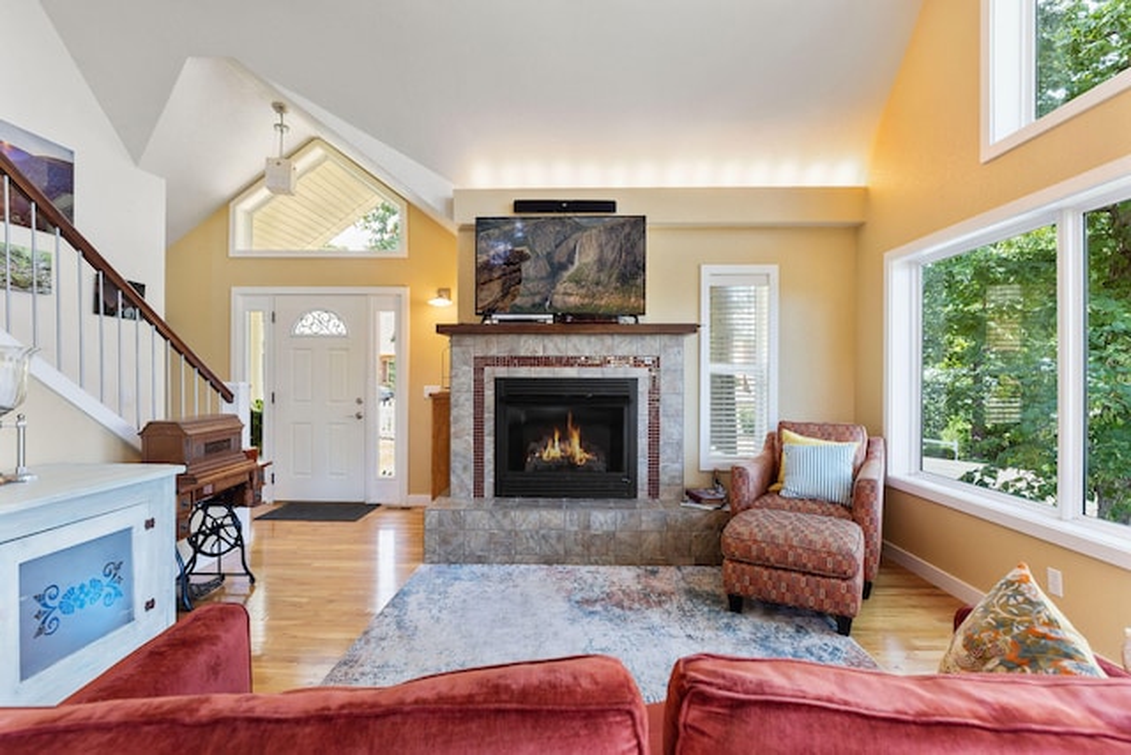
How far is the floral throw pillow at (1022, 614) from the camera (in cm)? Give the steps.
Edge pixels: (939, 670), (1107, 675)
Physical size ≈ 30.0 cm
Size in pixels = sqrt((1107 - 939)^2 + (675 - 670)^2) = 168 px
Focal length ≈ 520 px
Depth = focal length * physical size / size in pixels = 520 * 30.0 / 168 = 92.9 cm
